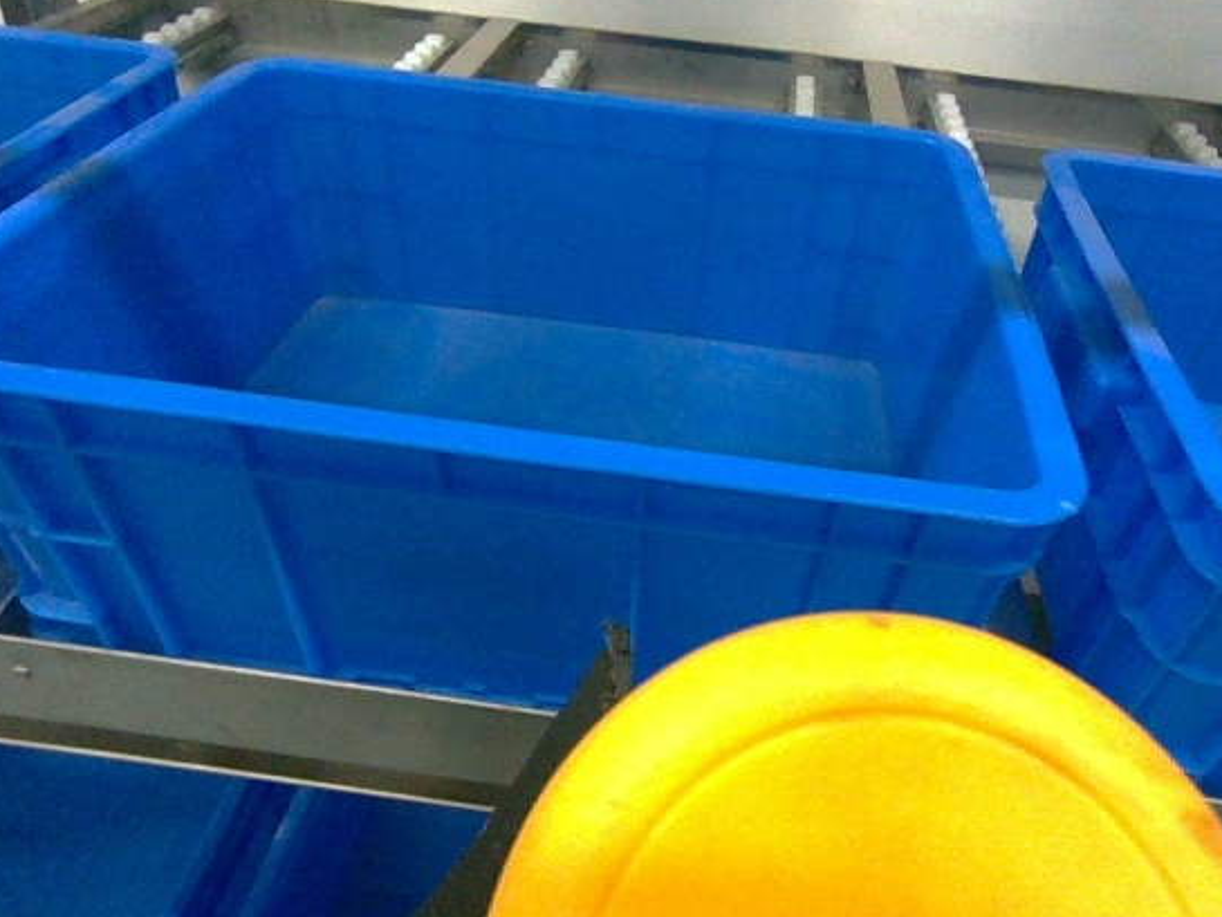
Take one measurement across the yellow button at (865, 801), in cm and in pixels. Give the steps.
Actual span: about 6.2 cm
Opposite edges: (537, 801), (1207, 801)
Span in pixels = 1207 - 537 = 670 px
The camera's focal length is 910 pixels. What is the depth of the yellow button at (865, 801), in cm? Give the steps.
Depth = focal length * actual span / span in pixels = 910 * 6.2 / 670 = 8.4 cm
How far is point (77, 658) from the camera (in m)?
0.386
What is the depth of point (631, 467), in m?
0.279
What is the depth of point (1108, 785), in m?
0.081
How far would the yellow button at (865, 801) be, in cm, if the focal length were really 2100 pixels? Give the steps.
Depth = focal length * actual span / span in pixels = 2100 * 6.2 / 670 = 19.4 cm
